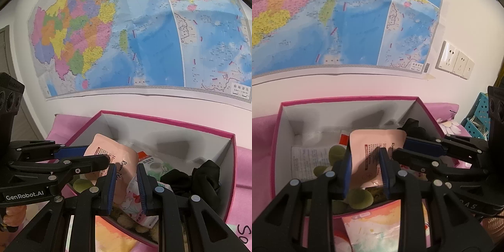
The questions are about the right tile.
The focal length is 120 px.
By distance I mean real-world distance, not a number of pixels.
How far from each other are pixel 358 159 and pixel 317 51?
179mm

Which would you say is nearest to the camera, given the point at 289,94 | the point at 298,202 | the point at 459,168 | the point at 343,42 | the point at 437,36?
the point at 298,202

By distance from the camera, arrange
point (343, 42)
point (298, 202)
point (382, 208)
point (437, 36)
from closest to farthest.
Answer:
point (298, 202) → point (382, 208) → point (343, 42) → point (437, 36)

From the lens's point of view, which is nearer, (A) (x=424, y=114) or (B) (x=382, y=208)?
(B) (x=382, y=208)

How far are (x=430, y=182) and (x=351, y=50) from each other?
21.7cm

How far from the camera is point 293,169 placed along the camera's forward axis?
158 mm

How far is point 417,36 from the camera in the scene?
194mm

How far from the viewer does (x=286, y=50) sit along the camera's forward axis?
0.397 ft

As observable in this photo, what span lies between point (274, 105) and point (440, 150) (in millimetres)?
303

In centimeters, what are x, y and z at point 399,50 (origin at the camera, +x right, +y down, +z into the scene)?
(4.9, -15.5, 20.8)

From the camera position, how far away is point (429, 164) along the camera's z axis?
105 mm

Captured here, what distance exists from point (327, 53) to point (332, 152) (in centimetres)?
15.9

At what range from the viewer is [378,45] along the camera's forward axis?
0.18 m

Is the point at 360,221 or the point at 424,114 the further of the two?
the point at 424,114

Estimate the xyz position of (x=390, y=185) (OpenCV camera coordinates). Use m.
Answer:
(0.009, 0.039, 0.072)

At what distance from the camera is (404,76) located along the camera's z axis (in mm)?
266

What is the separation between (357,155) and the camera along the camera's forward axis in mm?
112

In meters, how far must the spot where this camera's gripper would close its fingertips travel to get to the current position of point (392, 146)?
0.03

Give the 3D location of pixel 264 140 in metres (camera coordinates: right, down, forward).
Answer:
(-0.256, 0.037, 0.178)

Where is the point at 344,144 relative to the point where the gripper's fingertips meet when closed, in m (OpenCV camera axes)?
(-0.050, 0.005, 0.087)

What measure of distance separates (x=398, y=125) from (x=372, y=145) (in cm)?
20.6

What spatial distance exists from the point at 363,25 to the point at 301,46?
11.0cm

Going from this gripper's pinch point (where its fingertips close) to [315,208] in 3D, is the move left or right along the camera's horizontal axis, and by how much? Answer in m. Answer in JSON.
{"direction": "left", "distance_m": 0.018}

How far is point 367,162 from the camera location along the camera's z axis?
0.381ft

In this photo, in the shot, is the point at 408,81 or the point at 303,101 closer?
the point at 303,101

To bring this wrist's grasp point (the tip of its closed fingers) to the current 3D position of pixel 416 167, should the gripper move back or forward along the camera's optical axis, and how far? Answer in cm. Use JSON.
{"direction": "back", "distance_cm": 2.2}

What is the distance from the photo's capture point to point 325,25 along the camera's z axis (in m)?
0.12
